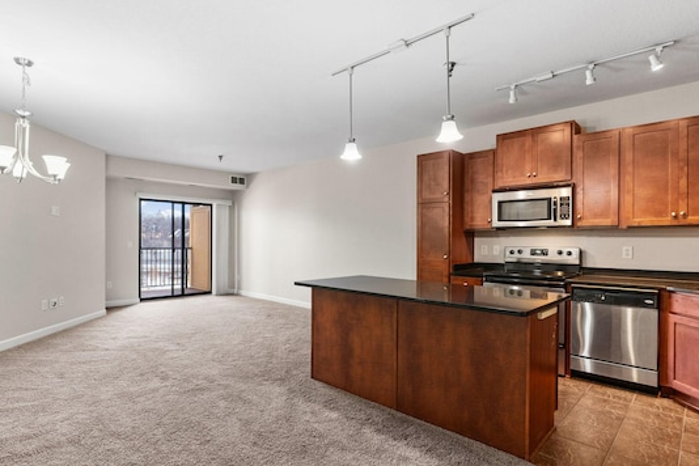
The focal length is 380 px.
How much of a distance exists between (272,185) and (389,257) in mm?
3185

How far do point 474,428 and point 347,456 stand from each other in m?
0.81

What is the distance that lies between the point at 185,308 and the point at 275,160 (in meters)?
3.10

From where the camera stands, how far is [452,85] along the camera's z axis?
3.47m

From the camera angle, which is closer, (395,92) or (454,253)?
(395,92)

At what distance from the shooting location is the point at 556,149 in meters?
3.84

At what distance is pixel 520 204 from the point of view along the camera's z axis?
4093 millimetres

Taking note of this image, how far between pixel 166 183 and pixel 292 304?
136 inches

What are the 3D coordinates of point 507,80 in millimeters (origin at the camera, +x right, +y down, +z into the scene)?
(1359, -1314, 3356)

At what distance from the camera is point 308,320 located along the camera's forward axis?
18.9 feet

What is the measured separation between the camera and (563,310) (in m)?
3.52

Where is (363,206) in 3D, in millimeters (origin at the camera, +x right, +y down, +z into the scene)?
(209, -415, 5969)

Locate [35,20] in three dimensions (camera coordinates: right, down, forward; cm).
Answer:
(-197, -133, 236)

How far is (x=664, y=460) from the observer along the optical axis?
2204mm

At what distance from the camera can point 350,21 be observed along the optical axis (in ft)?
8.03

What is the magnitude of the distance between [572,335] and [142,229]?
7522 millimetres

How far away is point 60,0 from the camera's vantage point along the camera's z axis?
2164mm

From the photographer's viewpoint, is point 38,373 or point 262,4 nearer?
point 262,4

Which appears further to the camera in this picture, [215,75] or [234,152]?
[234,152]

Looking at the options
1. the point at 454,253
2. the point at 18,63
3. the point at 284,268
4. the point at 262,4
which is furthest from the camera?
the point at 284,268

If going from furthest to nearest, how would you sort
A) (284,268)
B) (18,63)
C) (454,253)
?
1. (284,268)
2. (454,253)
3. (18,63)

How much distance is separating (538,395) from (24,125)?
4.20 meters

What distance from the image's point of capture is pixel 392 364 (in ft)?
9.01
